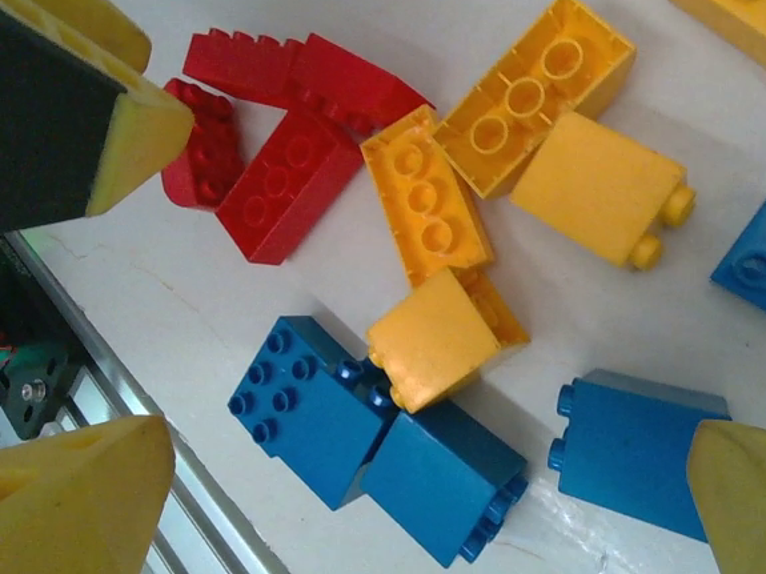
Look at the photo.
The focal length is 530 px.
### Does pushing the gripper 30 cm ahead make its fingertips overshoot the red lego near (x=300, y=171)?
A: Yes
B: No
A: Yes

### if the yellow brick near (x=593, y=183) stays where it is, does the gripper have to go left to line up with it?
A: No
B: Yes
A: No

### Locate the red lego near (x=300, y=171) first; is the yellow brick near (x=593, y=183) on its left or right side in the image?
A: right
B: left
A: right

